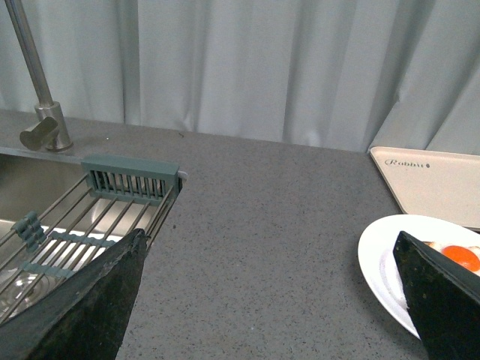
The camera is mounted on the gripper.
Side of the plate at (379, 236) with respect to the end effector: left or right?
right

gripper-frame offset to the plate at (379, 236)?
right: 18.7 centimetres, down: 20.8 centimetres, forward: 24.9 centimetres

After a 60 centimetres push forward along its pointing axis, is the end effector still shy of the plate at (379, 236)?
no

